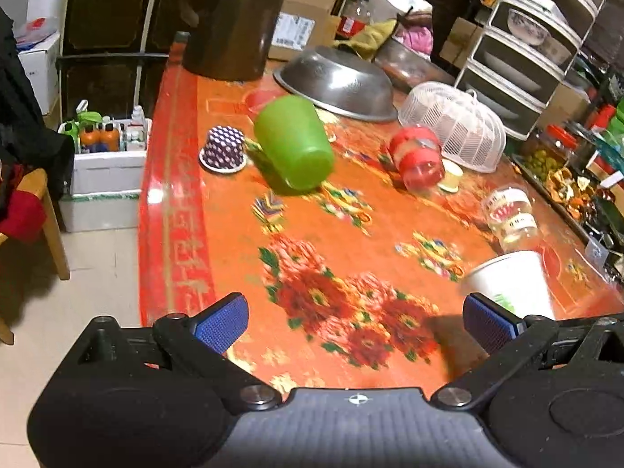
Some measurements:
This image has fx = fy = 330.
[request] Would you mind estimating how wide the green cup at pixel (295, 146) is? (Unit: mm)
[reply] about 65 millimetres
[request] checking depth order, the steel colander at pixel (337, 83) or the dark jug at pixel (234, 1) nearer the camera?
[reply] the dark jug
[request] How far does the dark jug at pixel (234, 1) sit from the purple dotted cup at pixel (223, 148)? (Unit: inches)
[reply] about 11.8 inches
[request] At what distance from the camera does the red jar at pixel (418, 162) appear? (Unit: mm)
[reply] about 389 millimetres
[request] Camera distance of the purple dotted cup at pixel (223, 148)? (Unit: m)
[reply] about 0.296 metres
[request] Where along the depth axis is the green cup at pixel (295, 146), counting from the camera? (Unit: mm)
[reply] about 301 millimetres
